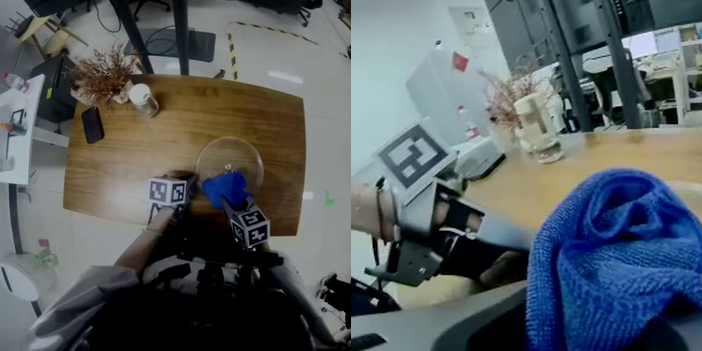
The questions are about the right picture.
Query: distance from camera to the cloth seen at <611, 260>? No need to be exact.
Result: 3 inches
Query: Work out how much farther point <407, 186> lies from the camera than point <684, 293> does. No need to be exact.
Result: 4 inches
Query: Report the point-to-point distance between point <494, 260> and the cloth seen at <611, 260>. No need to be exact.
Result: 7 inches
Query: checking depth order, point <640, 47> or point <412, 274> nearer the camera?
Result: Point <412, 274>
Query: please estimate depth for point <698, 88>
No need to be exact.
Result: 83 inches
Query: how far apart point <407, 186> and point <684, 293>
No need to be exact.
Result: 8 inches
